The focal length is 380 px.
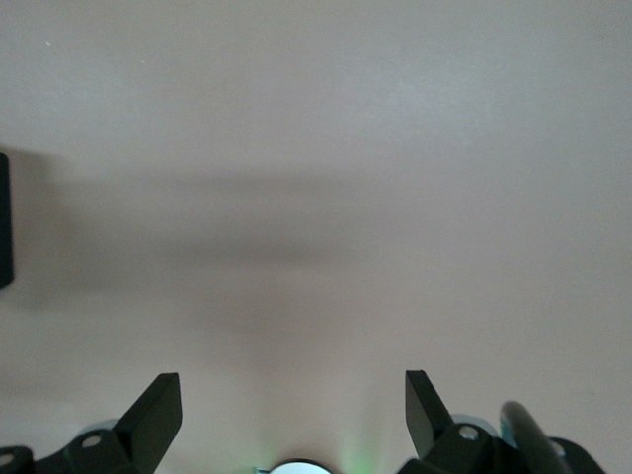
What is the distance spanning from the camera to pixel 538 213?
53.6 centimetres

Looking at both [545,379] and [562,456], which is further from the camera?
[545,379]

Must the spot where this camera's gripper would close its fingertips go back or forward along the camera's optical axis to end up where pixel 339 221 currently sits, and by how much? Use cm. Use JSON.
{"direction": "forward", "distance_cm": 40.4}

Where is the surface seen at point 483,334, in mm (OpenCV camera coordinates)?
(257, 149, 592)

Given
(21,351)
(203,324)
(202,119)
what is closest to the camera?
(202,119)

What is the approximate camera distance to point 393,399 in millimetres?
641

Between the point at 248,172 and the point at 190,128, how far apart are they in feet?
0.343

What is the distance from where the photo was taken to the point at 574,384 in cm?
60.0

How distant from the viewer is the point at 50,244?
2.064 feet

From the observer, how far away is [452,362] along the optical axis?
61.1 centimetres

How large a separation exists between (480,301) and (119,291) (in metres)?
0.584

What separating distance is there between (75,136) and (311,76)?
0.370 m

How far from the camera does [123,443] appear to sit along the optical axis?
11.1 centimetres

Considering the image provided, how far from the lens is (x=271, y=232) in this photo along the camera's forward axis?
0.583 metres

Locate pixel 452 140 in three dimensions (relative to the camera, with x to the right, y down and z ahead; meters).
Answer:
(0.184, -0.134, 0.521)

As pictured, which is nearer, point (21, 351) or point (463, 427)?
point (463, 427)

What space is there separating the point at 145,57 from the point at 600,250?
701mm

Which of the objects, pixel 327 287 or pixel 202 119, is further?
pixel 327 287

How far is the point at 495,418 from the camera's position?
0.631 metres

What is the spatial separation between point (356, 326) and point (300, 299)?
0.327ft

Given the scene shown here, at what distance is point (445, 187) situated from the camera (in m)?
0.539

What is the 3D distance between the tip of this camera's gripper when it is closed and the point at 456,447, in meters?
0.081

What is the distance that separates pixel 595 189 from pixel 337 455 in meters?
0.599

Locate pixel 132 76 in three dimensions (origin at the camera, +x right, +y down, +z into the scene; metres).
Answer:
(-0.266, -0.232, 0.542)

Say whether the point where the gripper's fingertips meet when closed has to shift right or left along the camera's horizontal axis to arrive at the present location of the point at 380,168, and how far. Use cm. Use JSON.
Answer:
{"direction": "right", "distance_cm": 9.9}

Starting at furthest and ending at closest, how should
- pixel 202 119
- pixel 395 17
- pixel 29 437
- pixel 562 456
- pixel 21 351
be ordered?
pixel 29 437, pixel 21 351, pixel 202 119, pixel 395 17, pixel 562 456

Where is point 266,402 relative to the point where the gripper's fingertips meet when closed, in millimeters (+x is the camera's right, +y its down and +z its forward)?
(-81, 228, 505)
